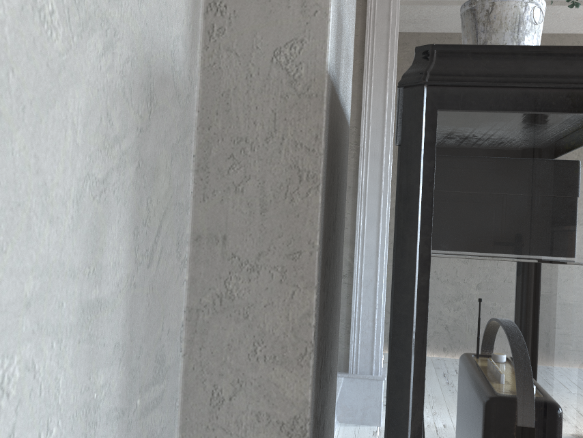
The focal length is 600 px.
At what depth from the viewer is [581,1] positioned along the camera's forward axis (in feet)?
12.5

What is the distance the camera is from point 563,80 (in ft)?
2.49

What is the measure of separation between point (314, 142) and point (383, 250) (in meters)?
3.03

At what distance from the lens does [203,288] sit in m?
0.90

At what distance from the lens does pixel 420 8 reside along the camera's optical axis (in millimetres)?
5528

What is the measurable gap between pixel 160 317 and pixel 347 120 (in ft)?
2.04

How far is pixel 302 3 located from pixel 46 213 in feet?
1.73

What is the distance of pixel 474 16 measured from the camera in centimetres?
100

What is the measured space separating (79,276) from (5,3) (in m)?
0.26

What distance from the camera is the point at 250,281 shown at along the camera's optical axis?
89 centimetres

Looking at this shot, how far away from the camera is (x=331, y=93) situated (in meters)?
0.93

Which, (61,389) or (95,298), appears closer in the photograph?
(61,389)

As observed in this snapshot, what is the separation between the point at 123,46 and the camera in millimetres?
666

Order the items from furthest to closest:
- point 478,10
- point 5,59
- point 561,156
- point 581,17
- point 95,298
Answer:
1. point 581,17
2. point 478,10
3. point 561,156
4. point 95,298
5. point 5,59

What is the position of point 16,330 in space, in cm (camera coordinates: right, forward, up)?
(-23, 51, -9)

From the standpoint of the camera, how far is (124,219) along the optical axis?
0.69 meters

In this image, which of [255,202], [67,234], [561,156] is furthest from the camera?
[255,202]

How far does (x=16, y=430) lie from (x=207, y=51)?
0.59 metres

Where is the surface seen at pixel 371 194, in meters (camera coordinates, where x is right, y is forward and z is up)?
(0.51, 3.86, 0.16)

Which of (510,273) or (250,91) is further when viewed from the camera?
(250,91)

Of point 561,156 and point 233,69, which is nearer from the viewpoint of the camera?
point 561,156

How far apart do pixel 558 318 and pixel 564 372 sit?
7 cm

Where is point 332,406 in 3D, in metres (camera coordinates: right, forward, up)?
(0.09, 1.25, -0.39)
